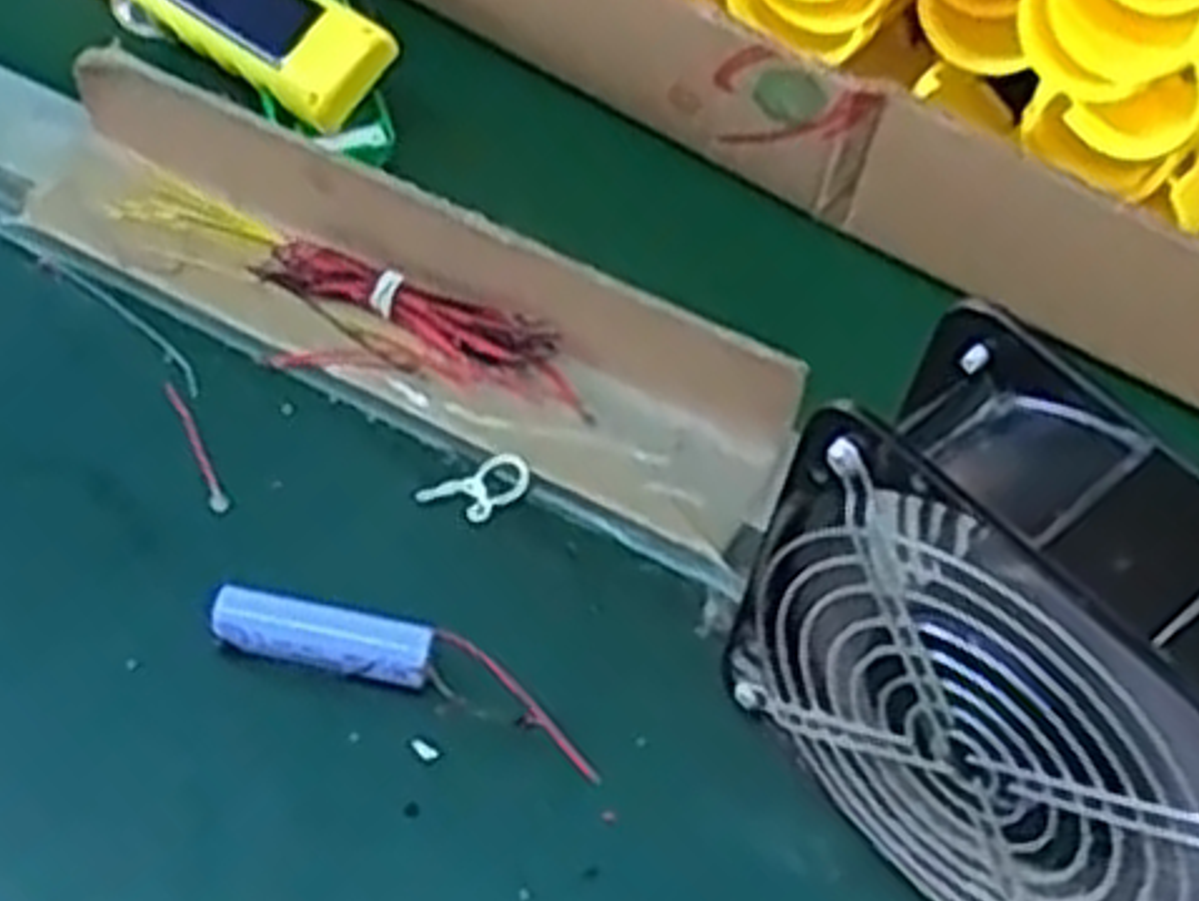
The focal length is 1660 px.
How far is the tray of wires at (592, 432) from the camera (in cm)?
55.2
